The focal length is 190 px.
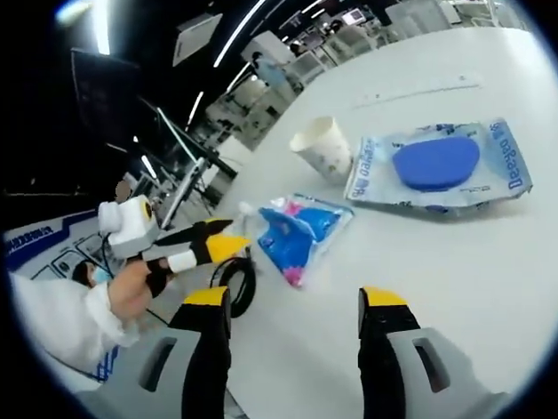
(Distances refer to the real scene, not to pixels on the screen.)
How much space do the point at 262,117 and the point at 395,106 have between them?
176.22 inches

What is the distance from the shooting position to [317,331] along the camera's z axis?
0.156 m

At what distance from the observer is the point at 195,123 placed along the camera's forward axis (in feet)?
14.610

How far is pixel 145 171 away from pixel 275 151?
4490mm

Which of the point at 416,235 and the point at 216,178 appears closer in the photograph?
the point at 416,235

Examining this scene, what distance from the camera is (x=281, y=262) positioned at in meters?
0.238

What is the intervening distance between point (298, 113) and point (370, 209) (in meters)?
0.562

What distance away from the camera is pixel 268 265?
0.269m

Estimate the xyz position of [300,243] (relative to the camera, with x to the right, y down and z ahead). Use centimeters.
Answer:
(2.7, 4.2, 22.8)

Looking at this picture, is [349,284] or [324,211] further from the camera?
[324,211]

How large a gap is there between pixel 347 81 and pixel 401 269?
61.6 cm

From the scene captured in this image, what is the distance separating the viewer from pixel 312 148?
207mm

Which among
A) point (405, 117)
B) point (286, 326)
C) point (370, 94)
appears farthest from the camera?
point (370, 94)

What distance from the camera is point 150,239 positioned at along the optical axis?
19.6cm

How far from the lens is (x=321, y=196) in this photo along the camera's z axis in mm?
273

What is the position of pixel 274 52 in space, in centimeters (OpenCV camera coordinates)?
(-18.4, -369.3, 331.3)

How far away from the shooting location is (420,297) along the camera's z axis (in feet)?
0.348

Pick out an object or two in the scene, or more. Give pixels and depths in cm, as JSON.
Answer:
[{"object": "strip", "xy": [422, 91], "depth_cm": 21.5}, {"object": "tissue pack", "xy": [303, 233], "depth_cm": 22.4}]
